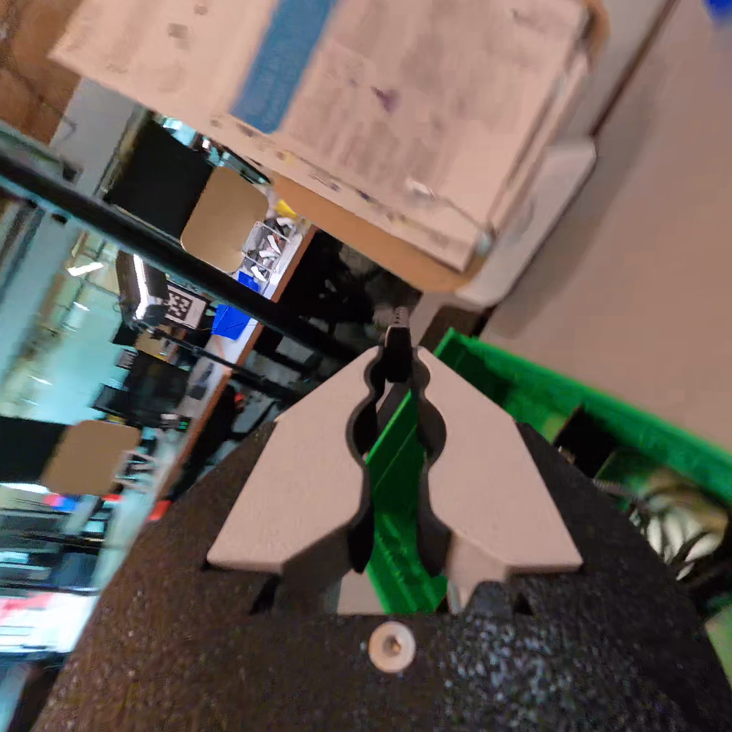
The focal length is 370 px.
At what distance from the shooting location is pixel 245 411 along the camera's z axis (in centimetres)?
369.6

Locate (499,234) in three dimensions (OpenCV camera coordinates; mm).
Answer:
(134, -127, 369)

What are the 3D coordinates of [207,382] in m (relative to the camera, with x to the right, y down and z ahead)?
(-0.717, 0.093, 1.784)

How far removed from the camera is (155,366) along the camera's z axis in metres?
2.612

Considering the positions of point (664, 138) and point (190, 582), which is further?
point (664, 138)

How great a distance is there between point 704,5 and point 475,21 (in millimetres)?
273

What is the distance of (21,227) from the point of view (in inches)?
215.44

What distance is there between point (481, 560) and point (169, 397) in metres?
2.859

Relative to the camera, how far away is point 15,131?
411.2 centimetres

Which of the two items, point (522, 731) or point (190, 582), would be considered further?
point (190, 582)

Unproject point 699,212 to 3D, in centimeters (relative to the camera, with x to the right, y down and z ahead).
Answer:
(29.5, -13.3, 31.6)

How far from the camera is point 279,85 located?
386mm

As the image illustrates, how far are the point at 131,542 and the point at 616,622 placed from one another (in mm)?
1996

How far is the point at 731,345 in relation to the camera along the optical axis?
9.98 inches

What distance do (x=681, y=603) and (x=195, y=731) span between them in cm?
7.0

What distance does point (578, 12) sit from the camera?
0.377m

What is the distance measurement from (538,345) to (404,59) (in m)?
0.312

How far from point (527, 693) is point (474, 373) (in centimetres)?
35.0

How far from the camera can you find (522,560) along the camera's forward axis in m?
0.060

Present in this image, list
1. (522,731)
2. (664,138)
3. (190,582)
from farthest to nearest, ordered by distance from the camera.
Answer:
1. (664,138)
2. (190,582)
3. (522,731)

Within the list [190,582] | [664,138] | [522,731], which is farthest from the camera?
[664,138]

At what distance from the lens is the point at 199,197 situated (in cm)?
144.1

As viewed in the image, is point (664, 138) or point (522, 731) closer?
point (522, 731)
